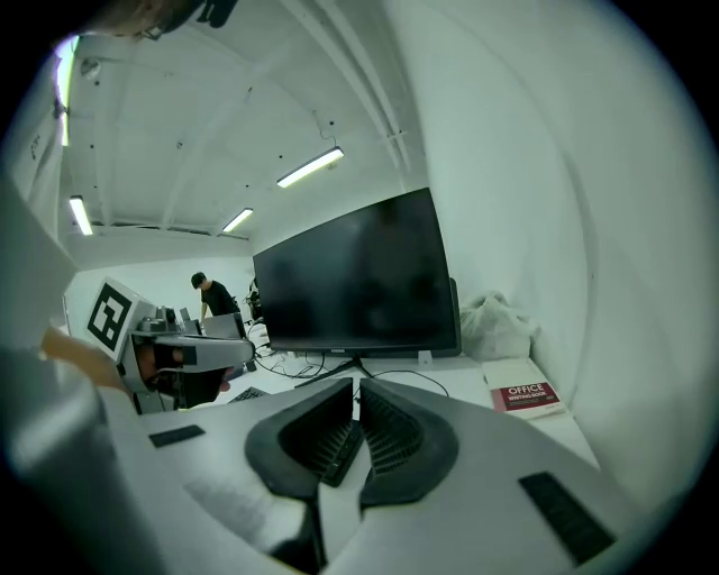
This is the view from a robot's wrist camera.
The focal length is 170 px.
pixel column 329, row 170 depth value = 2.7 m
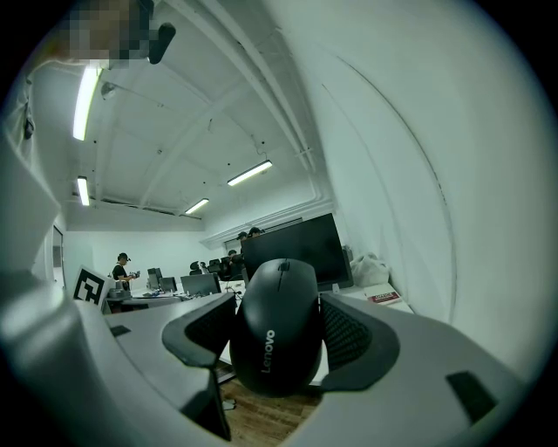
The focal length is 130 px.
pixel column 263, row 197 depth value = 3.7 m
